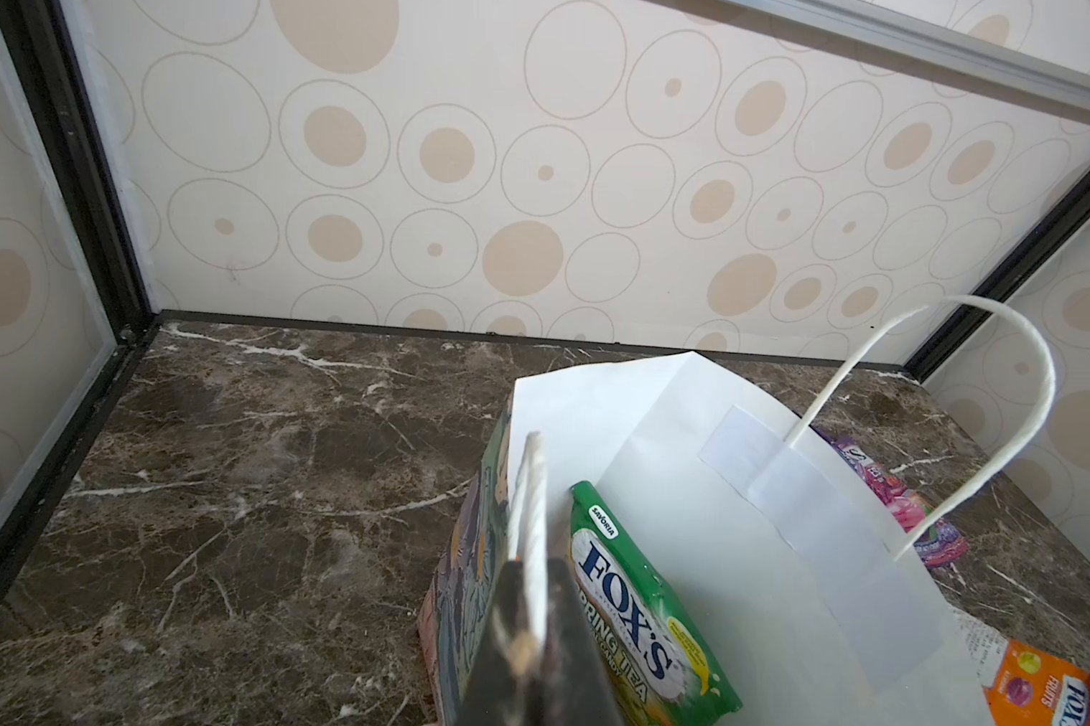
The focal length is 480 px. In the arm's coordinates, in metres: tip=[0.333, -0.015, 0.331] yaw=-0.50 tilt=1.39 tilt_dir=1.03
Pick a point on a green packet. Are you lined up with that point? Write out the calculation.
Green packet: at (640, 611)
Going straight down, the gripper lands at: (528, 589)
Offset right in the picture: about 0.106 m
Offset up in the picture: about 0.076 m, ignoring height (the point only appears below the landing spot because of the viewpoint)
Picture right, in the arm's axes = (cos(yaw), sin(yaw)) = (cos(-0.50), sin(-0.50)) = (0.878, -0.479)
Picture up, in the arm's axes = (-sin(yaw), cos(yaw)) = (0.479, 0.878)
Move = offset right * picture right + offset up * picture up = 0.106 * (0.878, -0.479) + 0.076 * (0.479, 0.878) = (0.129, 0.016) m
Target = tip + move = (0.333, -0.015) + (0.129, 0.016) = (0.462, 0.001) m
Length of the move = sqrt(0.129^2 + 0.016^2) = 0.130 m
Lined up (within 0.02 m)? 0.130 >= 0.02, so no
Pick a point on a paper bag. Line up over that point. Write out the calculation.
Paper bag: at (782, 536)
Going straight down, the gripper lands at: (528, 589)
Offset right in the picture: about 0.165 m
Offset up in the picture: about 0.090 m
Picture right, in the arm's axes = (cos(yaw), sin(yaw)) = (cos(-0.50), sin(-0.50)) = (0.878, -0.479)
Picture up, in the arm's axes = (-sin(yaw), cos(yaw)) = (0.479, 0.878)
Move = offset right * picture right + offset up * picture up = 0.165 * (0.878, -0.479) + 0.090 * (0.479, 0.878) = (0.188, 0.000) m
Target = tip + move = (0.333, -0.015) + (0.188, 0.000) = (0.521, -0.015) m
Length of the move = sqrt(0.188^2 + 0.000^2) = 0.188 m
Already lined up (within 0.02 m)? 0.188 >= 0.02, so no
